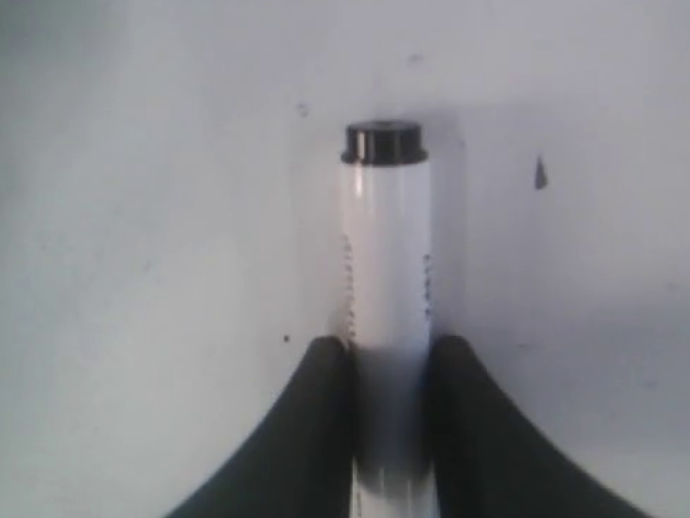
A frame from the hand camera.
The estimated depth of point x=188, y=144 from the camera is 12.1 centimeters.
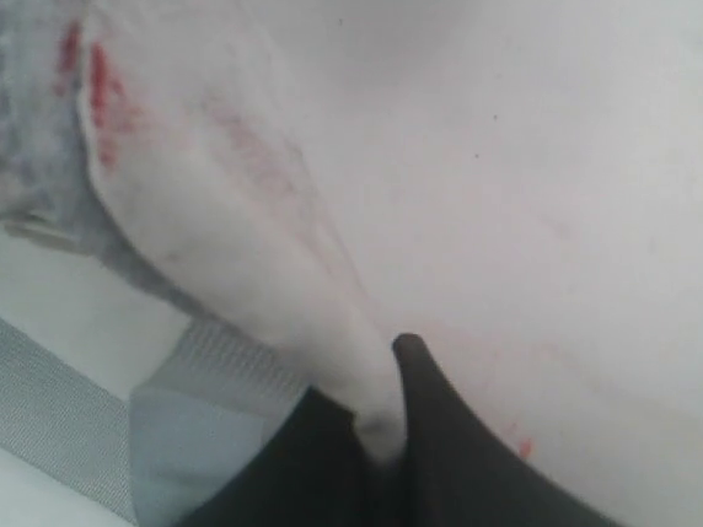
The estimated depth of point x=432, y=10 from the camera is 21.0 centimeters.
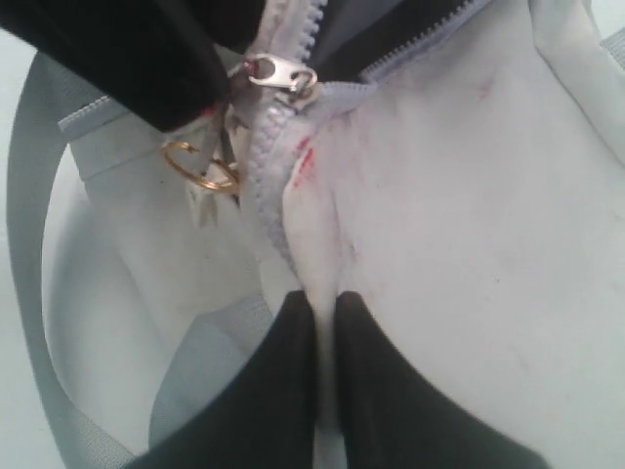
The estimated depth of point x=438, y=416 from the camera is 6.8 centimeters.
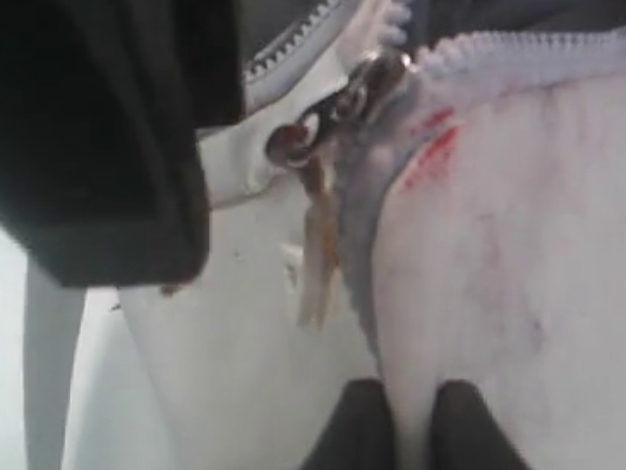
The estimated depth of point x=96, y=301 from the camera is 30.8 centimeters.
